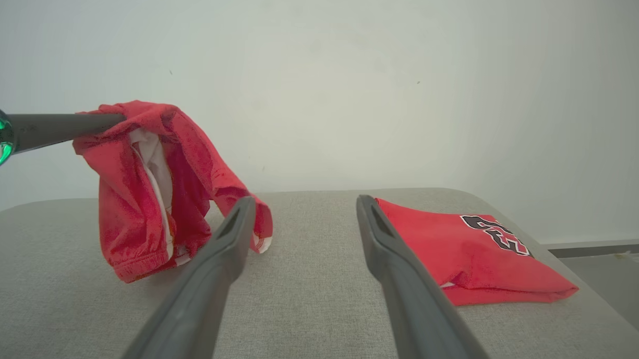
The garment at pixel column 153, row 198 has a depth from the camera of 22.9 centimeters.
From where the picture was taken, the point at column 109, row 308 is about 26.1 centimeters away.
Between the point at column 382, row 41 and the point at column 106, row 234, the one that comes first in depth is the point at column 106, row 234.
